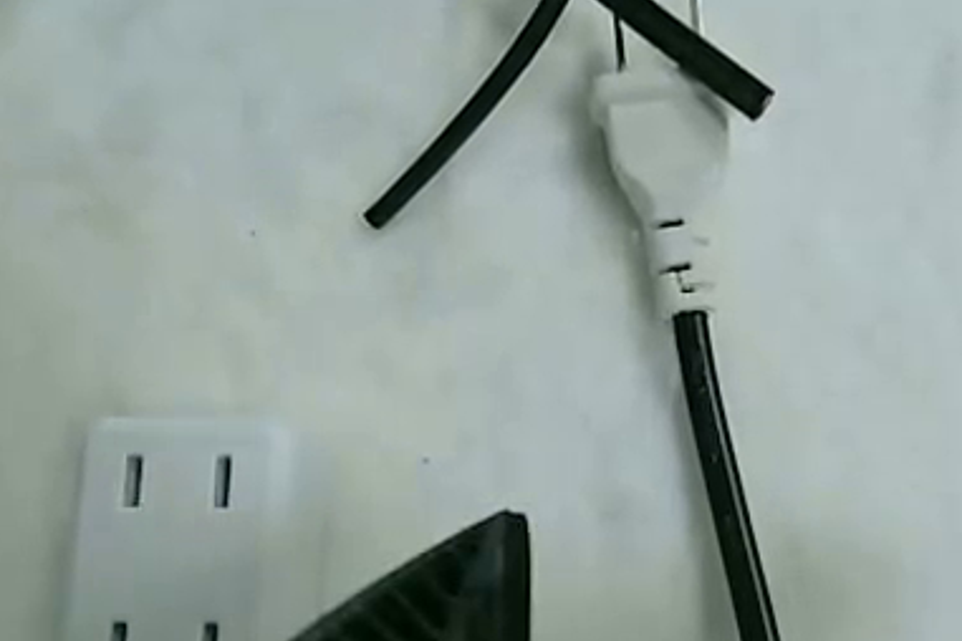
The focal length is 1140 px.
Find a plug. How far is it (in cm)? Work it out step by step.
Pixel: (660, 119)
Edges: (616, 179), (728, 142)
Apparent size = sqrt((728 - 616)^2 + (179 - 142)^2) = 118 px
Real size: about 1.8 cm
Depth = focal length * real size / apparent size = 1140 * 1.8 / 118 = 17.4 cm
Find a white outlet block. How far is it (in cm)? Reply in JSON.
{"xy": [200, 511], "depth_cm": 15.0}
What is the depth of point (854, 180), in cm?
18.3
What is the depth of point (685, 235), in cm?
17.4
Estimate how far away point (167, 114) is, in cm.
19.2
